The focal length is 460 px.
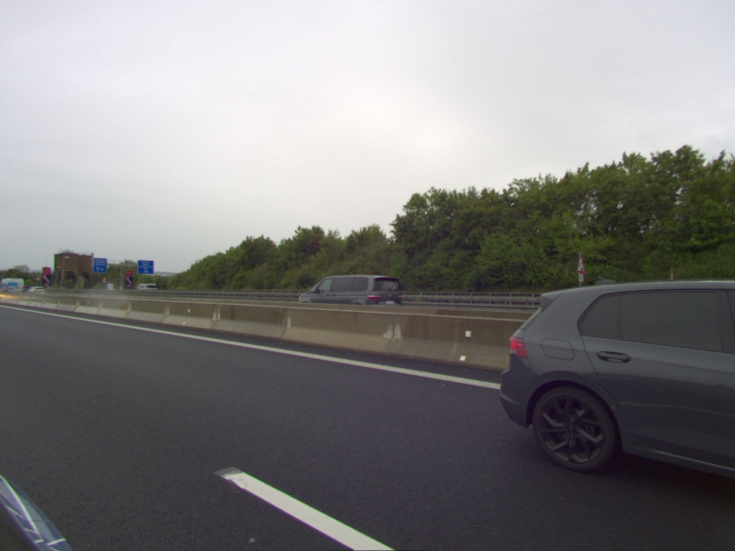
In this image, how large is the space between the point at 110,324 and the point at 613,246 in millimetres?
39561

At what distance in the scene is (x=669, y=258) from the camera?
37798 mm

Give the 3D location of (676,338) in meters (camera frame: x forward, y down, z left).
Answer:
(4.19, 0.57, -2.89)

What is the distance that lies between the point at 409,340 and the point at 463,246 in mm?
46432

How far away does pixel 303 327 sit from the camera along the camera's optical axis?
10.9 m

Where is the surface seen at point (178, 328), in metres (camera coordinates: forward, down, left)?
(15.16, 1.67, 6.13)

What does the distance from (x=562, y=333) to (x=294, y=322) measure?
8337 millimetres

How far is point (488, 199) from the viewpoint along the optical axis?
51606 millimetres

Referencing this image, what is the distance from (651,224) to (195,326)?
40223 mm

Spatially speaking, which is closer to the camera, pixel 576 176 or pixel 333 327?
pixel 333 327

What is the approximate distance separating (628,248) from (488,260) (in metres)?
13.0

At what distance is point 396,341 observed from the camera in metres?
8.88

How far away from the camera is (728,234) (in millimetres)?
35530

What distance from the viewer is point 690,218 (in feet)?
126

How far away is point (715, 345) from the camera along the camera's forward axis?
2.71m

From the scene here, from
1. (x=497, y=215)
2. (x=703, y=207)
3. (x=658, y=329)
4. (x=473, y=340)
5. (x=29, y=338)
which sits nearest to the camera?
(x=658, y=329)

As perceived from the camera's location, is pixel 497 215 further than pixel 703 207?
Yes

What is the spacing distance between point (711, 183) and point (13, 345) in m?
47.2

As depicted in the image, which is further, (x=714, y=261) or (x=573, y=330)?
(x=714, y=261)

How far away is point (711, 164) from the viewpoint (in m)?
38.4

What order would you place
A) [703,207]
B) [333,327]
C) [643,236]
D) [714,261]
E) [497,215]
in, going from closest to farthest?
[333,327] → [714,261] → [703,207] → [643,236] → [497,215]

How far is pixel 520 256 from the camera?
45622 mm

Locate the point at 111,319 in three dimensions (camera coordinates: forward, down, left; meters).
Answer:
(19.42, 1.79, 10.60)
